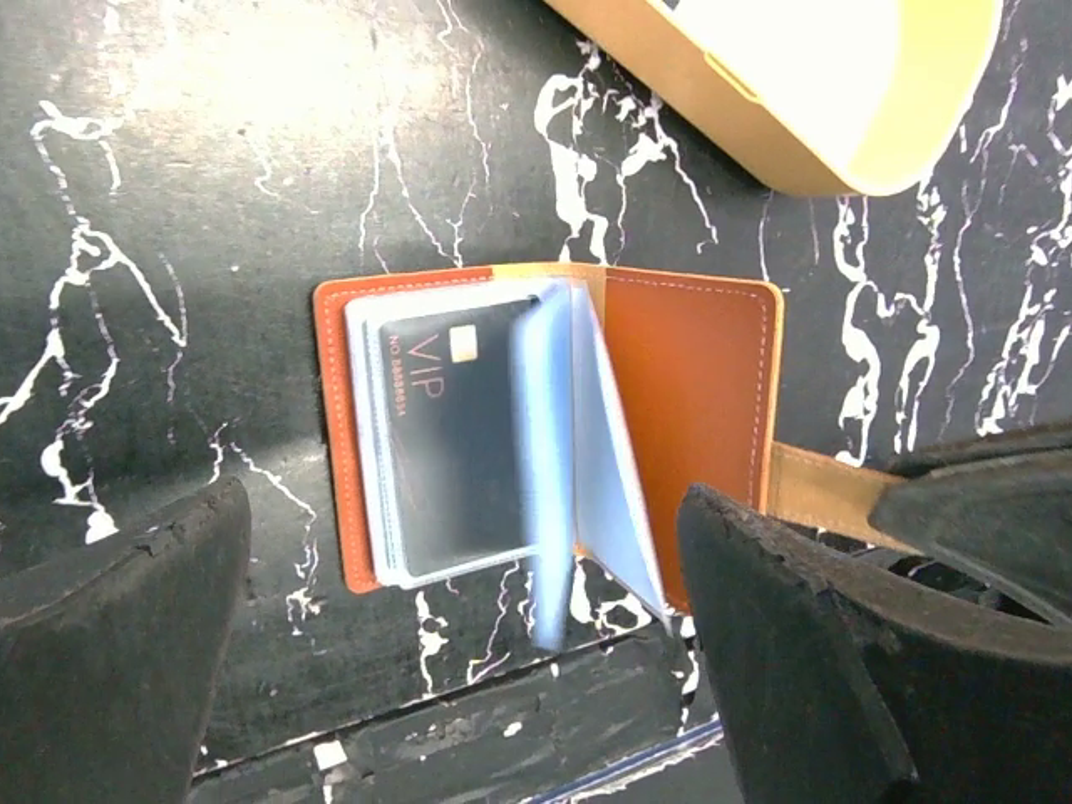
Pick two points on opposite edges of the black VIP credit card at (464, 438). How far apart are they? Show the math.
Real size ≈ 4.3 cm
Edge pixels: (390, 445), (515, 434)
Apparent size = sqrt((515 - 390)^2 + (445 - 434)^2) = 125 px
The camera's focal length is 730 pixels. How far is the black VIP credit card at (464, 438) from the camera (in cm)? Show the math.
Distance from the camera = focal length * real size / apparent size = 730 * 4.3 / 125 = 25.1 cm
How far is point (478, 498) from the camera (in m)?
0.251
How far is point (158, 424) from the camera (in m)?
0.210
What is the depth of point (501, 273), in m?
0.240
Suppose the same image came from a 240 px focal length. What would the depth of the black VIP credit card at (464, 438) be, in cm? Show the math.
Distance from the camera = focal length * real size / apparent size = 240 * 4.3 / 125 = 8.3 cm
